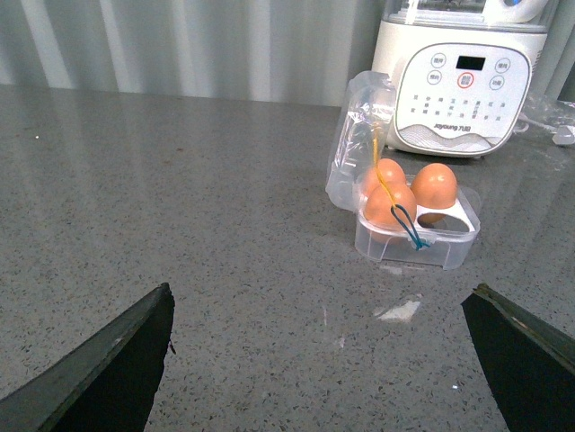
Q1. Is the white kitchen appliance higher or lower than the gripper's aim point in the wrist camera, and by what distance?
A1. up: 1.0 in

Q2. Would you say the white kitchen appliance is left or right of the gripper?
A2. right

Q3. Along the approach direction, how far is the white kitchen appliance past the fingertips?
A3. 15.3 in

